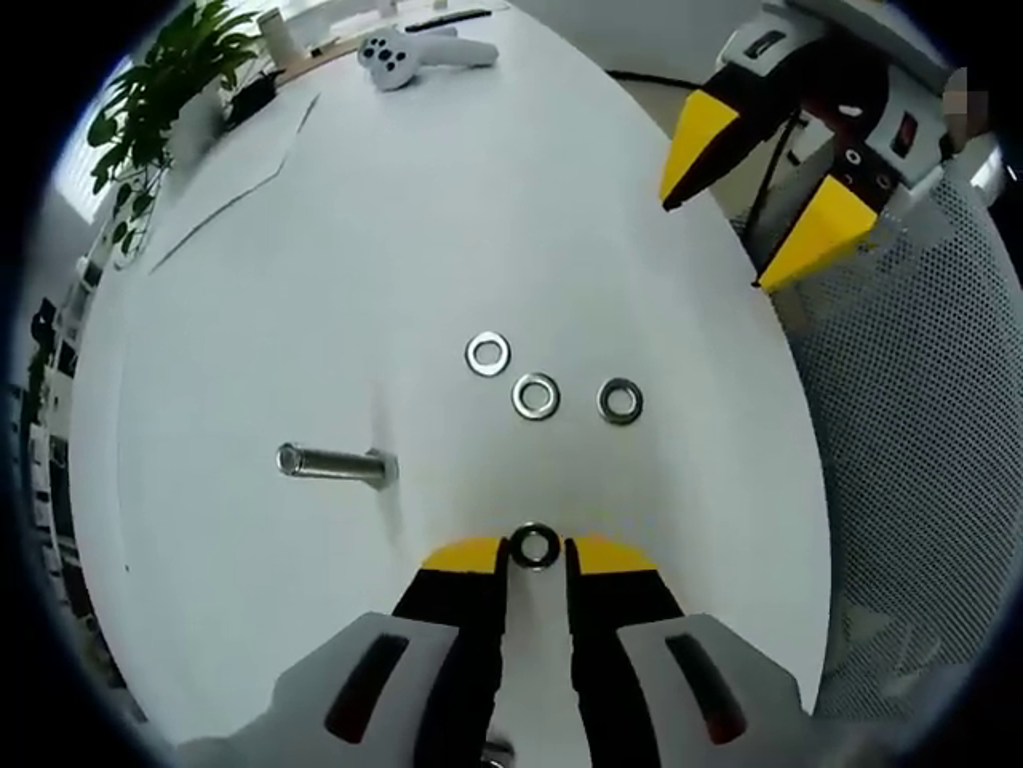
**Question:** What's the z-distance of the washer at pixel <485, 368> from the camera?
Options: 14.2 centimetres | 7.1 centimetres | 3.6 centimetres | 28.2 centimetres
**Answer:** 14.2 centimetres

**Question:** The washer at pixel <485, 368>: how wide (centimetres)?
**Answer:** 1.9 centimetres

